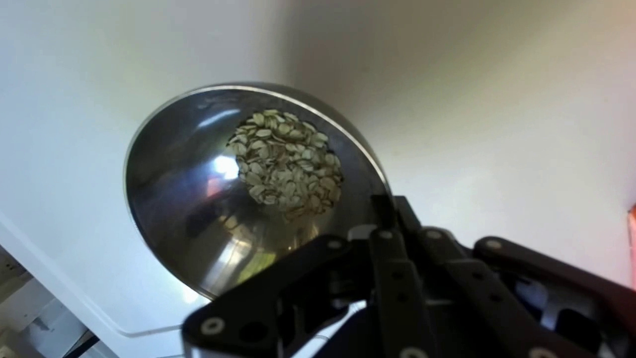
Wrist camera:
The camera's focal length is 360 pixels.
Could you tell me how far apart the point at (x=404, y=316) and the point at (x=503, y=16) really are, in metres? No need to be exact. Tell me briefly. The straight-line distance between the point at (x=404, y=316) and the point at (x=503, y=16) is 0.15 metres.
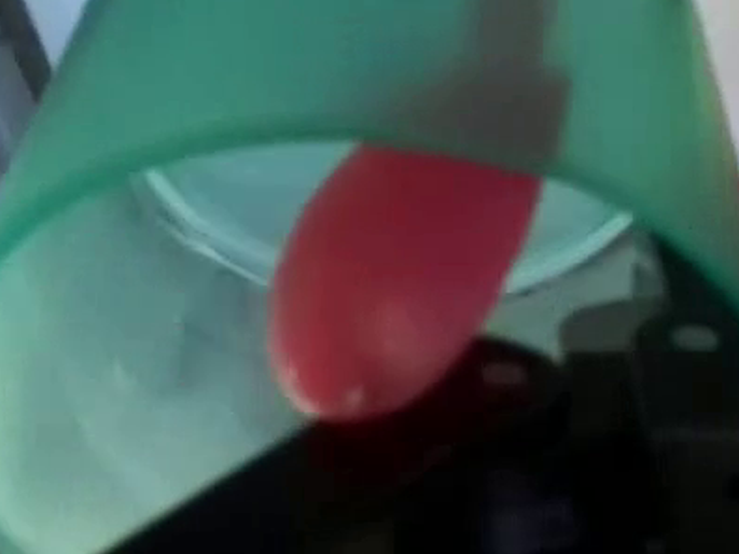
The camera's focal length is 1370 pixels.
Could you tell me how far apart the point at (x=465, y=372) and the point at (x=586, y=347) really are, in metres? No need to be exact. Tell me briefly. The straight-line distance between the point at (x=465, y=372) and the point at (x=586, y=347) is 0.02 metres.
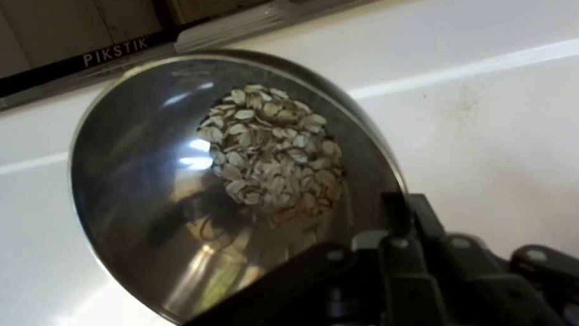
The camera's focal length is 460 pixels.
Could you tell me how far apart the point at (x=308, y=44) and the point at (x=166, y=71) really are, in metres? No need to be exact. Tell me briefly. The straight-line distance between the point at (x=308, y=44) and the point at (x=166, y=71) is 0.09 metres.
